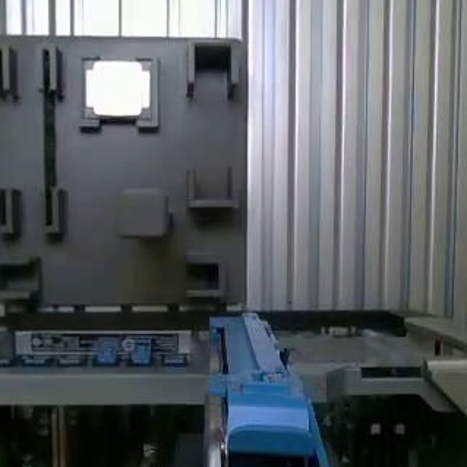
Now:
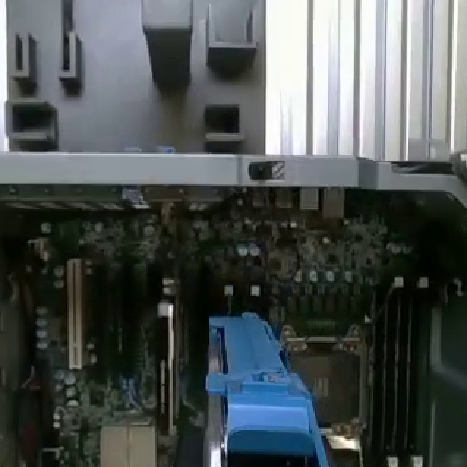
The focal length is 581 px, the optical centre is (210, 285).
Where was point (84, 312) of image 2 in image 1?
[68, 458]
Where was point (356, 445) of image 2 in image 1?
out of view
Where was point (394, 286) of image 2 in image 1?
[371, 432]
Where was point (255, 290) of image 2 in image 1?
hidden
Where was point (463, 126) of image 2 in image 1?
[441, 266]
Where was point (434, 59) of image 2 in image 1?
[413, 201]
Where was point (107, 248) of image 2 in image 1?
hidden
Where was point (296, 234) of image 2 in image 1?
hidden
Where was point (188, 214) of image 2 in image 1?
hidden
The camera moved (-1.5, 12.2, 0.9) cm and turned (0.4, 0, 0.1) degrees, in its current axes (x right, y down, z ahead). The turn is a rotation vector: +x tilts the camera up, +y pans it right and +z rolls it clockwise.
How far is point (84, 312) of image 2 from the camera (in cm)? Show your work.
Match in image 1: (68, 458)
Lens distortion: small
With the camera's turn undone = (68, 458) rotated by (-0.4, 0, -0.1) degrees = (68, 463)
Disparity in y = 463 - 312 = 151 px
Pixels from centre = 463 - 285 = 178 px
Depth = (focal length * move down - pixels from centre * move ahead) / disparity = (581 * 12.2 - 178 * 0.9) / 151 = (7088.2 - 160.2) / 151 = 6928 / 151 = 45.9 cm
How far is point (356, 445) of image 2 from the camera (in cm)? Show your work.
Match in image 1: out of view, so can't triangulate
Depth by eye ~ 46.8 cm
